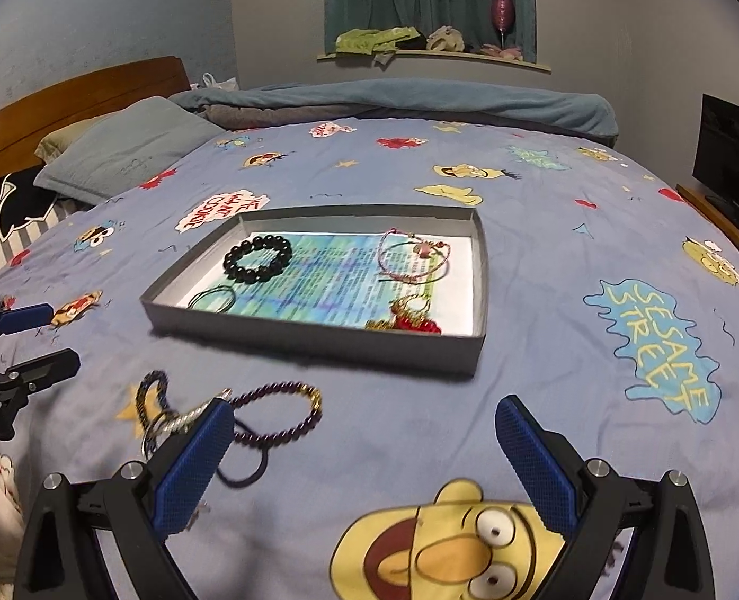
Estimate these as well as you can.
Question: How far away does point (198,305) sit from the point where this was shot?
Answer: 0.29 metres

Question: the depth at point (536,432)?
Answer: 0.08 metres

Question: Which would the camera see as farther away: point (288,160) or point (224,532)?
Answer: point (288,160)

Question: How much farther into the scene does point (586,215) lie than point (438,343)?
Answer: 0.20 metres

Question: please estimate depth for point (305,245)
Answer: 0.36 metres

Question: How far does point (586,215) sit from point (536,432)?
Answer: 0.44 metres

